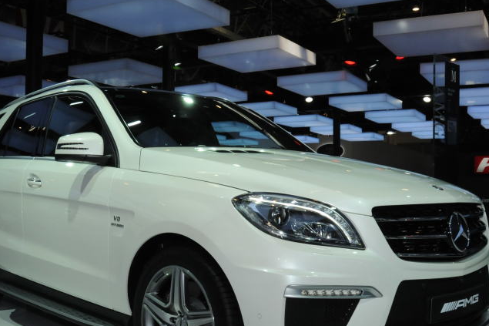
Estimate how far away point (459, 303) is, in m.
2.54
